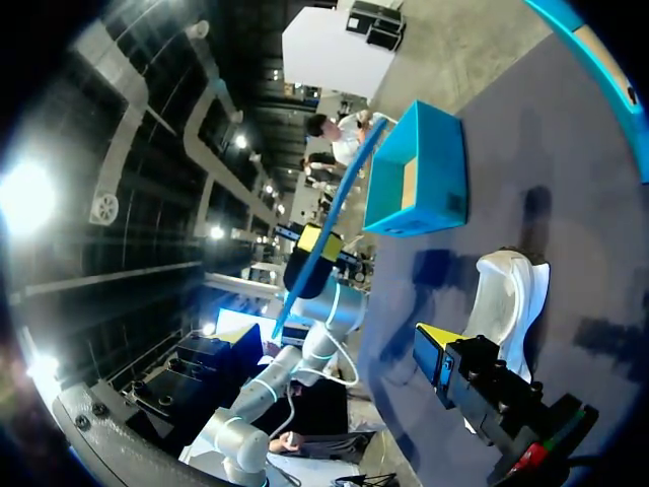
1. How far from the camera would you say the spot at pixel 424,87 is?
2128 millimetres
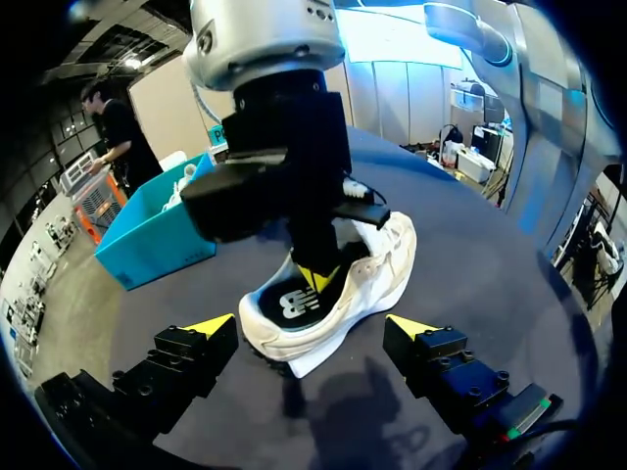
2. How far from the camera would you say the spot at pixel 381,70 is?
1562 millimetres
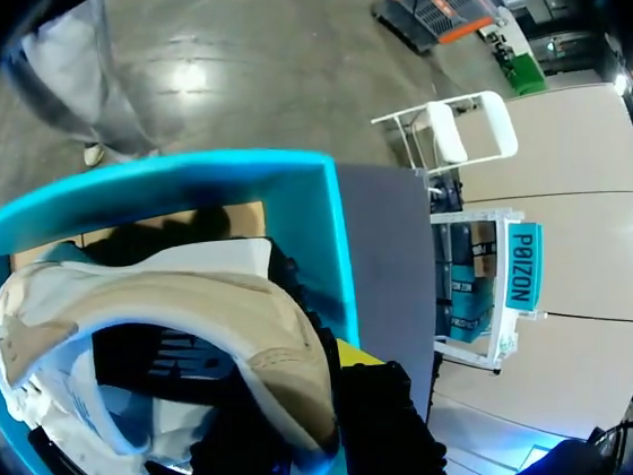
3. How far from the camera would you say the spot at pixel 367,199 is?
340 millimetres
